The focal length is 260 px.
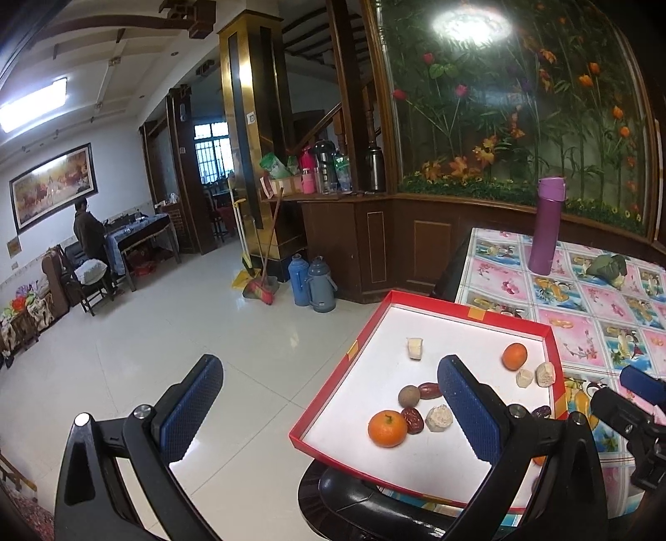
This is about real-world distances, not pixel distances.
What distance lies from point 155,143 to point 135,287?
264.9 cm

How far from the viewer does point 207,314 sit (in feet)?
6.177

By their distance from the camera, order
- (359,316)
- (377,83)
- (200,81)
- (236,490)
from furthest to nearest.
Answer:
(200,81) → (359,316) → (377,83) → (236,490)

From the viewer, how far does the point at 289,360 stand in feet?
4.534

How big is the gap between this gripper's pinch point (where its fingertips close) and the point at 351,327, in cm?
147.7

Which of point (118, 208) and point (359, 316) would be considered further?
point (118, 208)

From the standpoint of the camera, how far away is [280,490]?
0.716 metres

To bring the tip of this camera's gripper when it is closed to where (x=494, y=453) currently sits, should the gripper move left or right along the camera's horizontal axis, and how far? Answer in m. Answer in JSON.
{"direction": "right", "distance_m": 0.050}

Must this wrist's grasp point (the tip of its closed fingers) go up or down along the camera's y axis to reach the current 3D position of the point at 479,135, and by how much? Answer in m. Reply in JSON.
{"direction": "up", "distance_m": 0.828}

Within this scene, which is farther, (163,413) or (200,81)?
(200,81)

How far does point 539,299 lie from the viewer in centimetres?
36.1

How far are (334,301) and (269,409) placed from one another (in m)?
0.883

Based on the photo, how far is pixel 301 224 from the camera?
220.0 cm

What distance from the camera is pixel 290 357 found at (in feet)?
4.575

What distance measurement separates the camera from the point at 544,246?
409 mm

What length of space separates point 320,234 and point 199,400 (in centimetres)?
166.4

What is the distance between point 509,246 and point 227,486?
1281mm

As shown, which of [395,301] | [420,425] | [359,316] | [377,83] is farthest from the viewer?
[359,316]

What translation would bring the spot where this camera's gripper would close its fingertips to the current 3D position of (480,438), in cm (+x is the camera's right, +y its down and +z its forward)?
(5.0, 1.8, -6.7)

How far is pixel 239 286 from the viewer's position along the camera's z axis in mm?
2225

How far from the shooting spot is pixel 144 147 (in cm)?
322.0

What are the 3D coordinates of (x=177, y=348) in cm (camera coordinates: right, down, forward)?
(-107.7, 46.9, 153.6)

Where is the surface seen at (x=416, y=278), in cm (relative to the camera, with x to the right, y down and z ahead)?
(56.3, -2.1, 161.3)

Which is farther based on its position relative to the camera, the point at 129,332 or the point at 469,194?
the point at 129,332

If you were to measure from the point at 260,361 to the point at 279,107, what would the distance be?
6.373ft

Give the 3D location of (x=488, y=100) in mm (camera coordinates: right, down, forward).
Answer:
(833, -957, 904)

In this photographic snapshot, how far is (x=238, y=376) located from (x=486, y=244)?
51.61 inches
